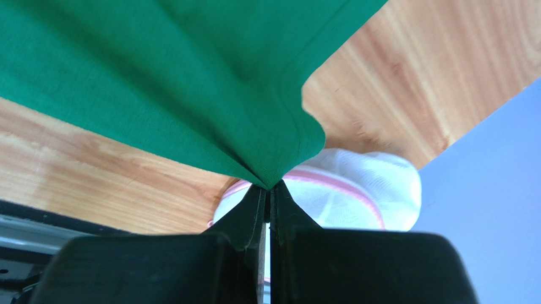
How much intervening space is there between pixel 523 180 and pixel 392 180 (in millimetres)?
174

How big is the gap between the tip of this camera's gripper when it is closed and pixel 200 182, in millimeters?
101

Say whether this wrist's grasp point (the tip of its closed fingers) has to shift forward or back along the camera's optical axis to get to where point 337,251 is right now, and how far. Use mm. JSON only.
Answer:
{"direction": "back", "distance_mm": 117}

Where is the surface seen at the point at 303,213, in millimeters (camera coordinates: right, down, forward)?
(13, 22, 95)

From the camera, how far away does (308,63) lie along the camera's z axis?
0.191m

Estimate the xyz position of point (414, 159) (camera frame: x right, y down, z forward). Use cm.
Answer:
(16.3, 0.9, 30.1)

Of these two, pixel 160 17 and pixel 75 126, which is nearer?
pixel 160 17

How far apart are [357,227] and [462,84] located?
0.164 meters

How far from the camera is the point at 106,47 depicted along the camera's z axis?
152 mm

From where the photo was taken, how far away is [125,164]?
0.662 ft

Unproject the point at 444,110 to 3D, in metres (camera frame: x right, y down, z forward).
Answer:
(0.174, -0.039, 0.265)

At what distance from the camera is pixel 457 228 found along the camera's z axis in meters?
0.340

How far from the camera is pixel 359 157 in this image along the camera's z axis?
24.0 cm

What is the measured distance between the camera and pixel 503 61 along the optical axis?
0.803 ft

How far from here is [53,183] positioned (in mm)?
195

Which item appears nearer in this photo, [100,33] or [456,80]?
[100,33]

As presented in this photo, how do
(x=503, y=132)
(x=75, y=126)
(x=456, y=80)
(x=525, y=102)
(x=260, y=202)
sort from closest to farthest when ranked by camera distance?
(x=260, y=202) < (x=75, y=126) < (x=456, y=80) < (x=525, y=102) < (x=503, y=132)

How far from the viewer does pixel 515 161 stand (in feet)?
1.021

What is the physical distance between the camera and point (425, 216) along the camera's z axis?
37.1 centimetres

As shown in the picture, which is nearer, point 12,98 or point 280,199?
point 280,199

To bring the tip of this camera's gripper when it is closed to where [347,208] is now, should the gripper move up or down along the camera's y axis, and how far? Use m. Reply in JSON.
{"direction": "down", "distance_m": 0.030}

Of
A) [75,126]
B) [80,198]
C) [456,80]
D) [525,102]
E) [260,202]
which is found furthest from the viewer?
[525,102]

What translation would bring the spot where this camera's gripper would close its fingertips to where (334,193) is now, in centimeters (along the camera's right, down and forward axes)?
(5.5, 1.7, 6.8)

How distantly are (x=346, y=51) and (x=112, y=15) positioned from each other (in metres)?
0.149

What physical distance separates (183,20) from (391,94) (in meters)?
0.175

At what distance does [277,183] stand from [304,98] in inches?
3.88

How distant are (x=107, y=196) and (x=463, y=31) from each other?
31.0cm
